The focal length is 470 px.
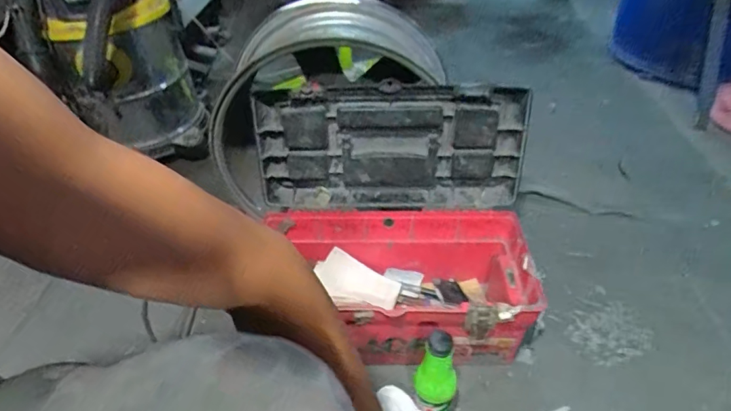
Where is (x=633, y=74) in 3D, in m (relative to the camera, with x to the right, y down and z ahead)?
(0.953, -0.467, 1.678)

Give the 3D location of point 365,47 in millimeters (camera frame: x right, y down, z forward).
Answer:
(-1, -246, 736)

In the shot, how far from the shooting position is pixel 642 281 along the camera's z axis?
899 millimetres

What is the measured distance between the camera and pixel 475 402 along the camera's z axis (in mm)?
715

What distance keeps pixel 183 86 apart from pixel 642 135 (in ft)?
4.096

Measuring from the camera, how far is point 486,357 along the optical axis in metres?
0.739

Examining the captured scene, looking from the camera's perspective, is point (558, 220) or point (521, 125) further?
point (558, 220)

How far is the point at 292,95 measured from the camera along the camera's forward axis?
735mm

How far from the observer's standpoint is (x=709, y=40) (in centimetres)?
123.8

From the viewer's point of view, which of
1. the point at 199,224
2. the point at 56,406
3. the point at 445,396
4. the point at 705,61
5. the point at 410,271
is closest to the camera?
the point at 56,406

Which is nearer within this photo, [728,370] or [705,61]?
[728,370]

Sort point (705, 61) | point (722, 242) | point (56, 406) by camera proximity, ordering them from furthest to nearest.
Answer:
point (705, 61), point (722, 242), point (56, 406)

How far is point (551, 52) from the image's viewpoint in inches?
67.32

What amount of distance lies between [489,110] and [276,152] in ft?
1.164

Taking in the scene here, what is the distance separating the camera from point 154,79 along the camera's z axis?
1133mm

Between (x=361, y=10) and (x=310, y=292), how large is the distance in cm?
66.5

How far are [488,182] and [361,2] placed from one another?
1.306 ft

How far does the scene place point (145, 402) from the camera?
183 mm

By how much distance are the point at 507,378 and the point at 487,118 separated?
0.414 metres

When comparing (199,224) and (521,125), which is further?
(521,125)

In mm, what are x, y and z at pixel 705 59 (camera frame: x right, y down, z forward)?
(930, -399, 1293)

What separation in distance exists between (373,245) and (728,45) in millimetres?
1161

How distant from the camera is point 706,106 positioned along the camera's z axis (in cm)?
133.9
